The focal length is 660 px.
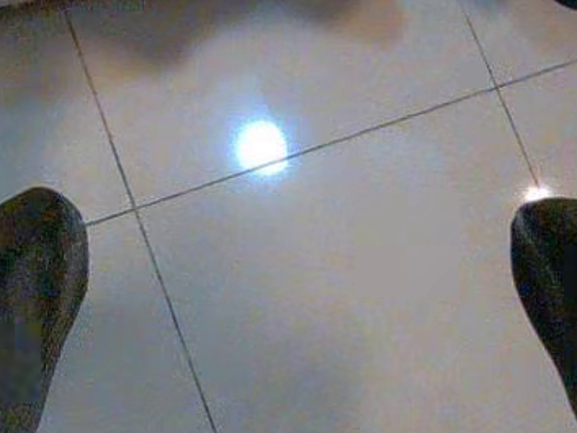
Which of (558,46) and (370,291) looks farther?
(558,46)

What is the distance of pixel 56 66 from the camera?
28.55 inches

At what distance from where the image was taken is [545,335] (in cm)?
10.0

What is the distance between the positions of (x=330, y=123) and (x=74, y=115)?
0.310 m

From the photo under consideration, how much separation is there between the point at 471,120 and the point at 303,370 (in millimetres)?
397

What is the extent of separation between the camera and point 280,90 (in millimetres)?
809

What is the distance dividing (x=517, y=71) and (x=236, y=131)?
41.7cm

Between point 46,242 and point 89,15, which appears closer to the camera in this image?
point 46,242

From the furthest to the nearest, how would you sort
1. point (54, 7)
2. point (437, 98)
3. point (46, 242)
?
1. point (437, 98)
2. point (54, 7)
3. point (46, 242)

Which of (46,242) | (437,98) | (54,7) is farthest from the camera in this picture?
(437,98)

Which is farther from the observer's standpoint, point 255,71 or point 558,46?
point 558,46

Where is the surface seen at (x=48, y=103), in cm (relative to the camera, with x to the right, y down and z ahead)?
(-26.8, -12.5, 71.9)

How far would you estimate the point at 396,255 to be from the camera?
83.5cm

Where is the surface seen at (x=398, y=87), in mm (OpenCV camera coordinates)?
(142, -169, 864)

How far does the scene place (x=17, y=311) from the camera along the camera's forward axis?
76mm

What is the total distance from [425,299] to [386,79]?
11.18 inches

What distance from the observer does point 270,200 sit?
2.590ft

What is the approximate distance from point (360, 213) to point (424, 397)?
0.232 m

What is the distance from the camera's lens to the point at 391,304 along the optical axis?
32.48 inches

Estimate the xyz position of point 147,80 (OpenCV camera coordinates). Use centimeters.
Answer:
(-16.4, -15.8, 75.5)

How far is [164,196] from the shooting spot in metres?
0.748

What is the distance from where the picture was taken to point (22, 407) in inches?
3.08

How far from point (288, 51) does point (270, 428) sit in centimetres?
44.5
